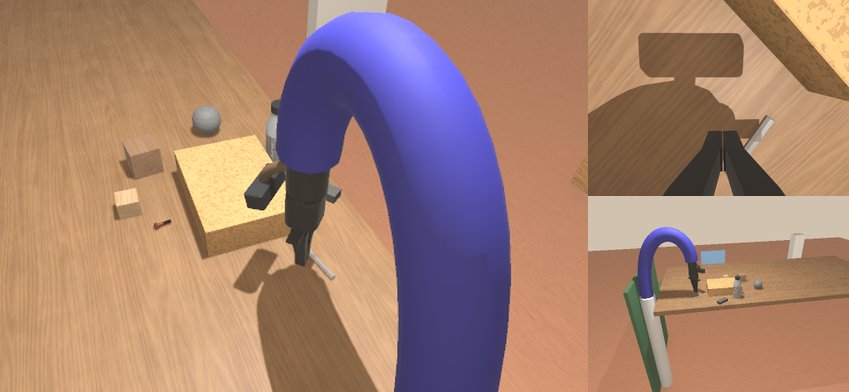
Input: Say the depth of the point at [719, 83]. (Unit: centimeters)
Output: 13.3cm
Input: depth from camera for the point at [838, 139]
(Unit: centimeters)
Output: 14.5cm
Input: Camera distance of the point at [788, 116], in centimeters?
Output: 14.0cm
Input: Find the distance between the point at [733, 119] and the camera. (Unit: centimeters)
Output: 13.9cm
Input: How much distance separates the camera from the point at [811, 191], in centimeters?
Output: 15.4cm
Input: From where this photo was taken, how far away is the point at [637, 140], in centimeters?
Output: 14.0cm
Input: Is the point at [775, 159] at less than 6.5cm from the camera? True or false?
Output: false
